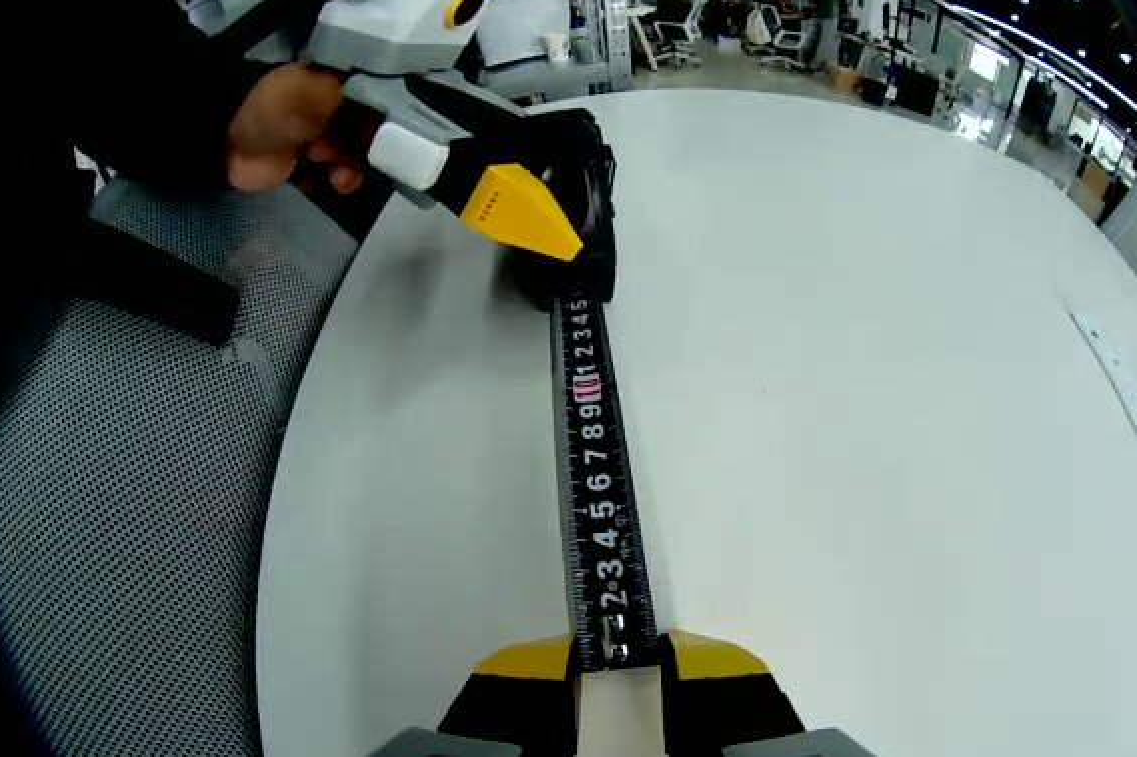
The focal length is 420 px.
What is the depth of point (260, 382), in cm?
19.3
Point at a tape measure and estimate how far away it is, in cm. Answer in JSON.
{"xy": [608, 586], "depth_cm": 12.5}
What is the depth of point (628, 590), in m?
0.124
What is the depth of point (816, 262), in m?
0.211
